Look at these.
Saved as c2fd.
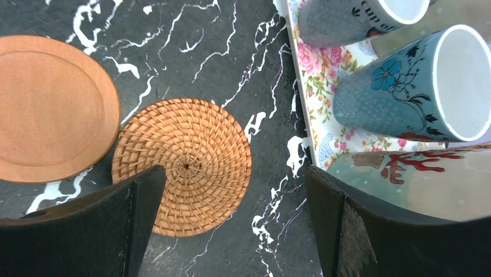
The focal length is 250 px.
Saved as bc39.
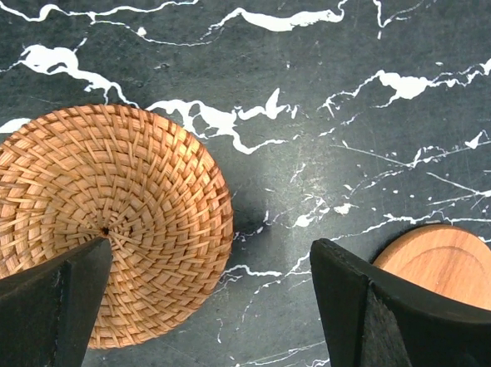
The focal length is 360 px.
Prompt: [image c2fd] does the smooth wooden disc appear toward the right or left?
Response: left

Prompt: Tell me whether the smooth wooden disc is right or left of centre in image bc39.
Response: right

